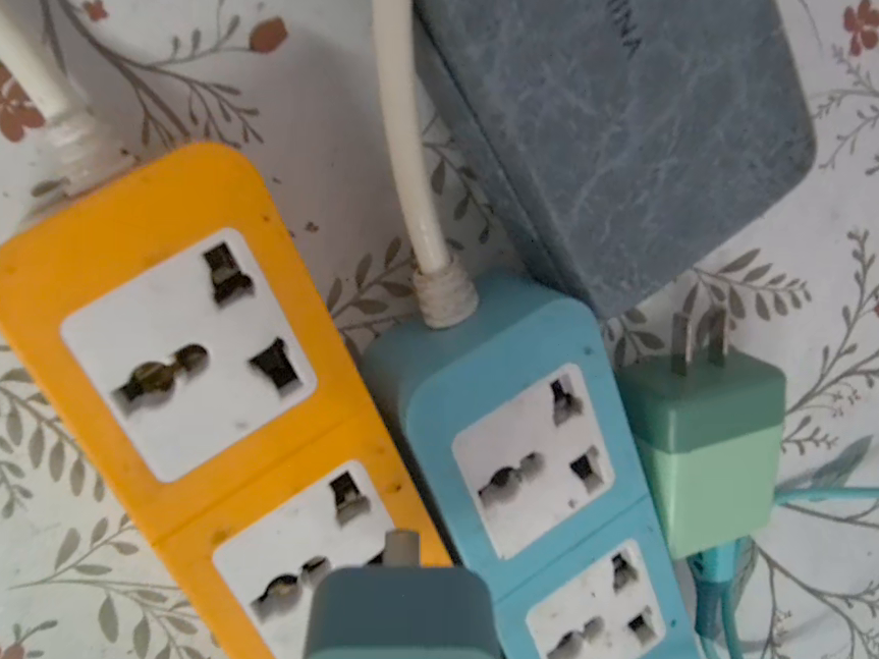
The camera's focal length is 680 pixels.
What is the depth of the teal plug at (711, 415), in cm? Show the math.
True span ~ 6.1 cm
Opposite edges: (682, 326), (750, 534)
Span in pixels = sqrt((750 - 682)**2 + (534 - 326)**2) = 219 px
Distance from the camera = focal length * true span / span in pixels = 680 * 6.1 / 219 = 18.9 cm
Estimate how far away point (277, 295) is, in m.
0.126
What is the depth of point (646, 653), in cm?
18.3
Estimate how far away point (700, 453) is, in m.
0.179
